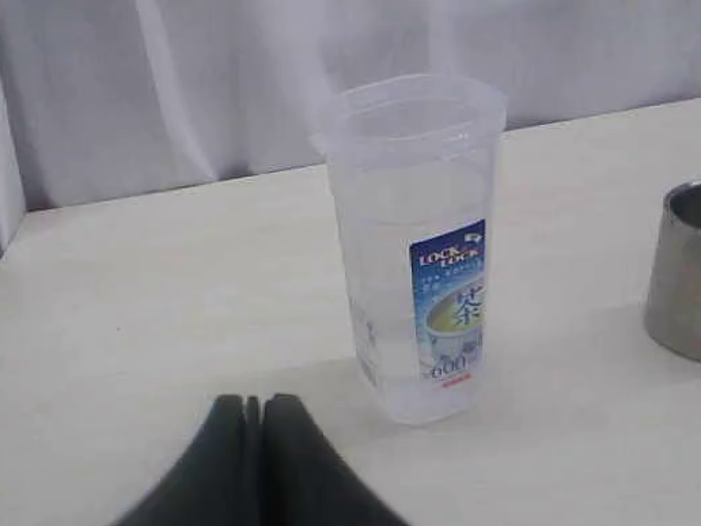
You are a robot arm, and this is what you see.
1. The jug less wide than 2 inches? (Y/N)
N
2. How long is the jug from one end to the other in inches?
6.9 inches
